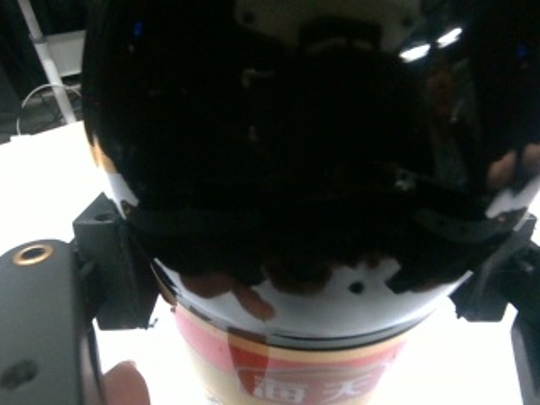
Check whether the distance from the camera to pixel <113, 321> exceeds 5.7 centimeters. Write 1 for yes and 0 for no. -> 1
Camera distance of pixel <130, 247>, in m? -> 0.084 meters
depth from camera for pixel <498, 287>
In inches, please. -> 3.4 inches
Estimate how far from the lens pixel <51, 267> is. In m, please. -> 0.071 meters
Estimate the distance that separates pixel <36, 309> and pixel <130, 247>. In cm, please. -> 2.5 centimeters
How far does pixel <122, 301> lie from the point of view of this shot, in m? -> 0.088 meters
